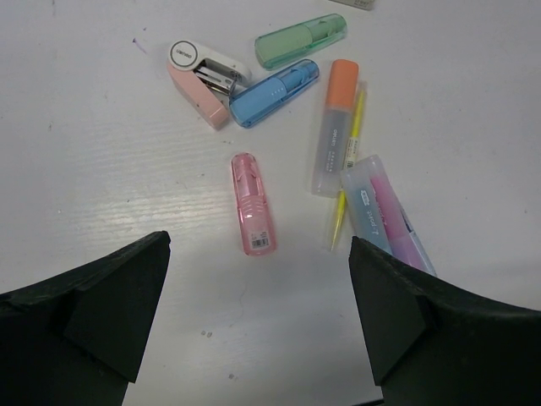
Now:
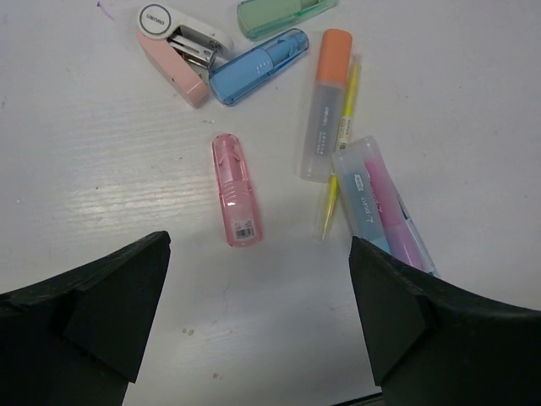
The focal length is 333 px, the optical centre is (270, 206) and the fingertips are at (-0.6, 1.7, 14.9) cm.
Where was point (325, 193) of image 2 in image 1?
[334, 207]
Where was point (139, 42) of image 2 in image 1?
[169, 73]
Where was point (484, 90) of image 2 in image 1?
[483, 111]
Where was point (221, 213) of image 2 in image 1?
[239, 225]
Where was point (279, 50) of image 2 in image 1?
[292, 78]
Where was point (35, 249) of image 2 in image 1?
[72, 256]
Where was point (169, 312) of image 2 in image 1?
[189, 315]
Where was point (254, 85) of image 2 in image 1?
[269, 109]
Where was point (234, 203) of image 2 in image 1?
[251, 215]
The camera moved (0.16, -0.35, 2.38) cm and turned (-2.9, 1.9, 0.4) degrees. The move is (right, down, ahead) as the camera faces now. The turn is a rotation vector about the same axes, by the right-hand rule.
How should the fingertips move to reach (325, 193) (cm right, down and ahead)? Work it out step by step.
In image 1: (334, 207)
Lens distortion: small
Without the rotation = (334, 207) rotated by (2.9, -1.9, -0.4) degrees = (323, 190)
Shift in y = 190 - 193 = -3 px, too small to triangulate
Depth by eye ~ 26.6 cm
Right of the camera = (x - centre x) * depth / focal length = (325 - 270) * 26.6 / 333 = 4.4 cm
Down from the camera = (y - centre y) * depth / focal length = (193 - 206) * 26.6 / 333 = -1.0 cm
From the fingertips = (right, down, depth) - fingertips = (4.4, -1.0, 26.6) - (-0.6, 1.7, 14.9) = (5.0, -2.7, 11.7) cm
Between the fingers? no
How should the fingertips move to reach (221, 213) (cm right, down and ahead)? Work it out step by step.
In image 1: (239, 225)
Lens distortion: small
Without the rotation = (239, 225) rotated by (2.9, -1.9, -0.4) degrees = (228, 208)
Shift in x = 228 - 221 = 7 px, too small to triangulate
Depth by eye ~ 25.3 cm
Right of the camera = (x - centre x) * depth / focal length = (221 - 270) * 25.3 / 333 = -3.7 cm
Down from the camera = (y - centre y) * depth / focal length = (213 - 206) * 25.3 / 333 = 0.5 cm
From the fingertips = (right, down, depth) - fingertips = (-3.7, 0.5, 25.3) - (-0.6, 1.7, 14.9) = (-3.1, -1.2, 10.4) cm
Between the fingers? no
